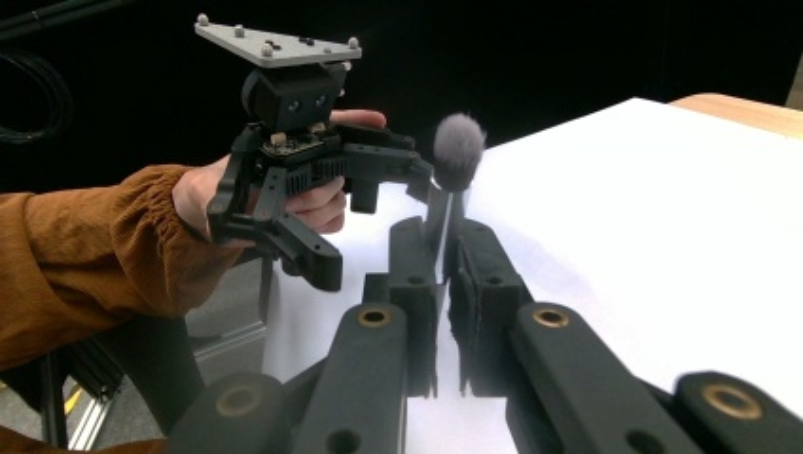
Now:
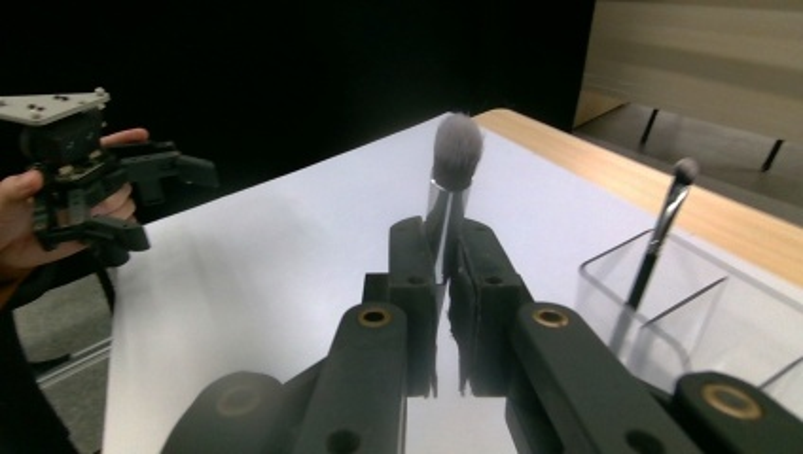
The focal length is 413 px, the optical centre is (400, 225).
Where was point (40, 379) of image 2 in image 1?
[197, 353]
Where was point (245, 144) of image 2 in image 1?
hidden
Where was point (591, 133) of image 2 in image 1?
hidden
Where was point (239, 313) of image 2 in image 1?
hidden
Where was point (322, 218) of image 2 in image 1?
[489, 207]
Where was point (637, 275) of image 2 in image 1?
out of view
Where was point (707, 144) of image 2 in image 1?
out of view
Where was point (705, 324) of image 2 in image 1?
out of view
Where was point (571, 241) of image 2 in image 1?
out of view
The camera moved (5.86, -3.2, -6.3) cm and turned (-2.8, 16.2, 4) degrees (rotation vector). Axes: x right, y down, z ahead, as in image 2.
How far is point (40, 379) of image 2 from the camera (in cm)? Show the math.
Match in image 1: (197, 353)
Lens distortion: small
Corrected for the turn = (197, 353) rotated by (2.8, -16.2, -4) degrees = (41, 376)
Disparity in y = 376 - 379 = -3 px, too small to triangulate
Depth by eye ≈ 121.6 cm
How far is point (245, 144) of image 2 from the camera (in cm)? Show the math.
Match in image 1: hidden, so can't triangulate
Depth by eye ≈ 88.6 cm
